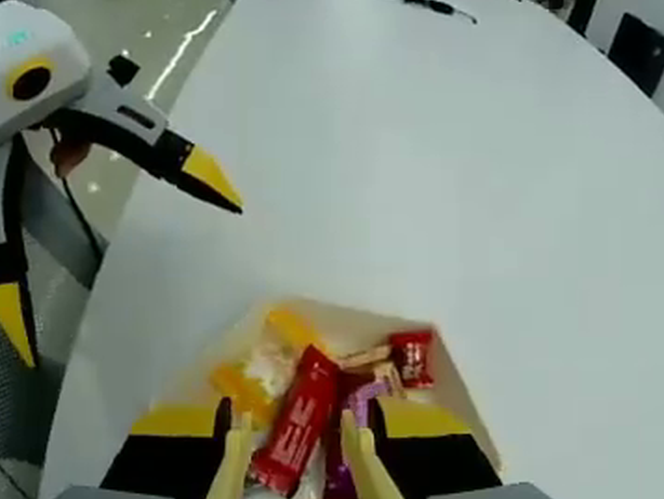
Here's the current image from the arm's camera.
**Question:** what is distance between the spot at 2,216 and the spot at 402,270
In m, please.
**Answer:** Roughly 0.303 meters.

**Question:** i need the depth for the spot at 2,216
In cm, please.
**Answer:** It's 16.0 centimeters away.

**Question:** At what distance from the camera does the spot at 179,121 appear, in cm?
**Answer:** Roughly 43.1 centimeters from the viewpoint.

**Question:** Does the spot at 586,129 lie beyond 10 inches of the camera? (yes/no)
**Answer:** Yes.

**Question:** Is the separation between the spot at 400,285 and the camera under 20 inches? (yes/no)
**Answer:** Yes.

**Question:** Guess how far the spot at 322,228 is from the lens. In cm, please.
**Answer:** It's roughly 35.7 centimeters from the lens.

